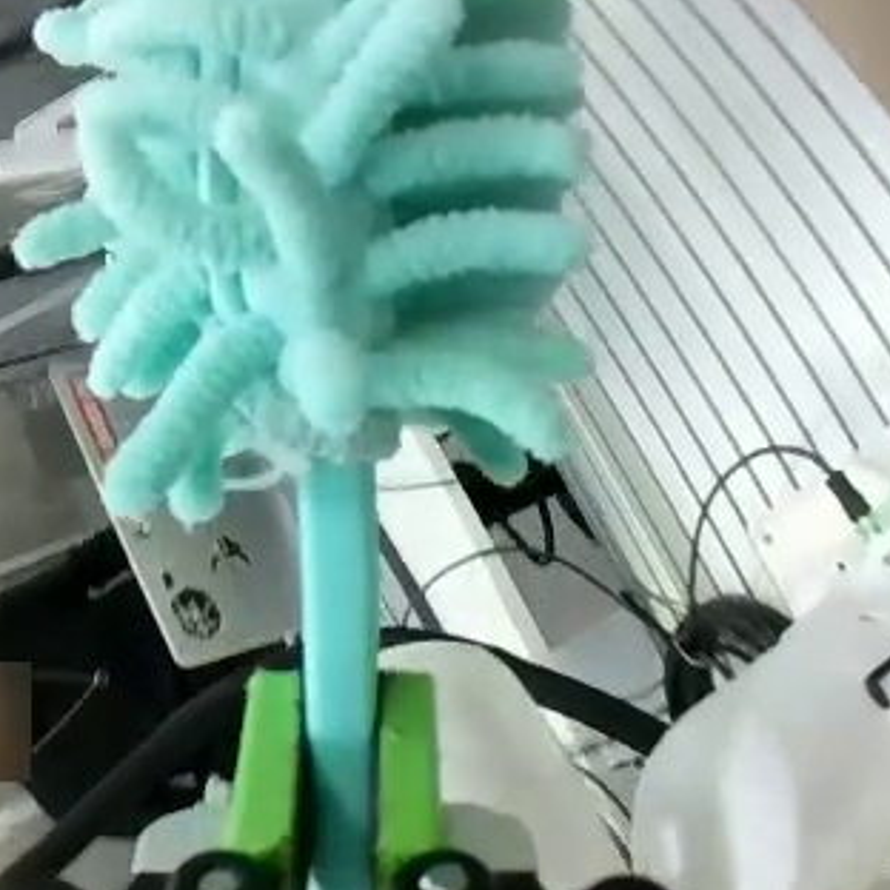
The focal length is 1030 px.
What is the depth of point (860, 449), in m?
0.530
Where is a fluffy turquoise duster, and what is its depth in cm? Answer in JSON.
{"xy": [326, 135], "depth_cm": 10.4}
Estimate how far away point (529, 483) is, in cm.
81.3
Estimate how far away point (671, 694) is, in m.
0.733
